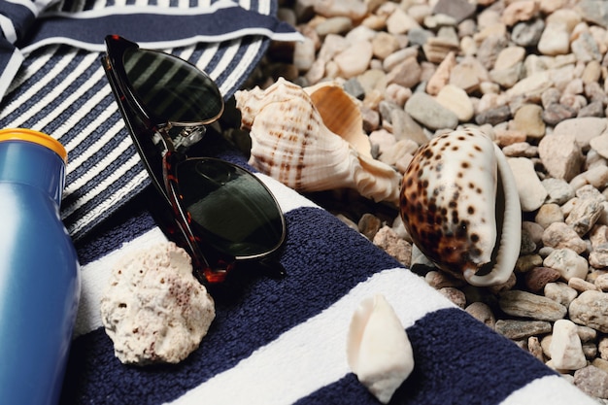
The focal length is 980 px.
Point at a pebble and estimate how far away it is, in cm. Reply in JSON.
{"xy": [530, 306], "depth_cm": 48.4}
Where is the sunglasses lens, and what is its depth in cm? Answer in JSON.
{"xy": [229, 207], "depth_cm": 46.9}
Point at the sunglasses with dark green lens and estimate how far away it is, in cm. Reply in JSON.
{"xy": [184, 181], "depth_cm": 47.0}
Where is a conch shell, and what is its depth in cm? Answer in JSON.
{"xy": [313, 140], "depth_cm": 51.2}
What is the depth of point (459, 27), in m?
0.661
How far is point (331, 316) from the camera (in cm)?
43.9
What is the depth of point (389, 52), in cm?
65.1
